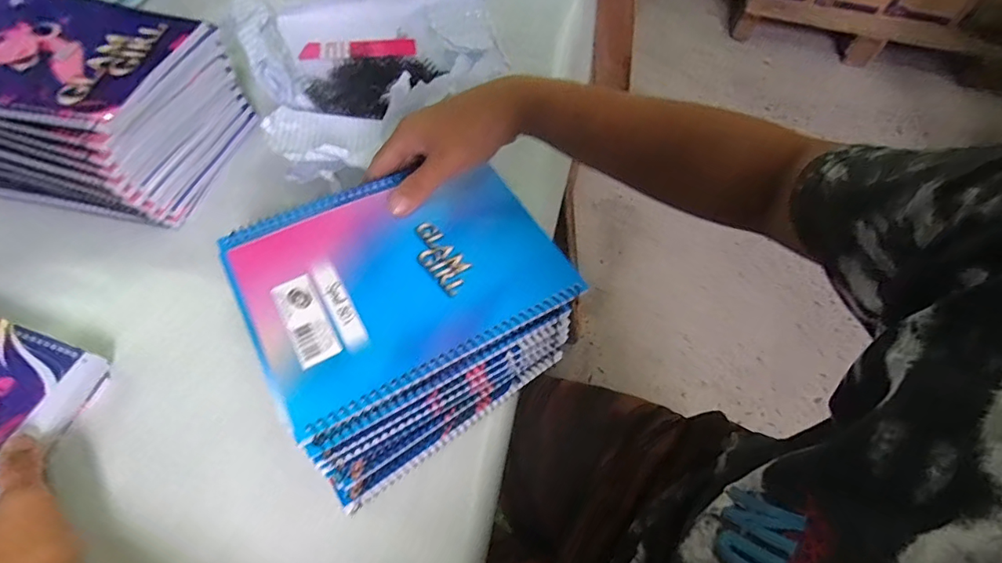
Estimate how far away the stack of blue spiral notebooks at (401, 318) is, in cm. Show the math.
Edge pixels: (279, 409), (539, 224)
Physical span ≈ 23.7 cm
Span in the image = sqrt((539 - 279)^2 + (409 - 224)^2) = 319 px
Focal length ≈ 470 px
Distance = focal length * physical span / span in the image = 470 * 23.7 / 319 = 34.9 cm
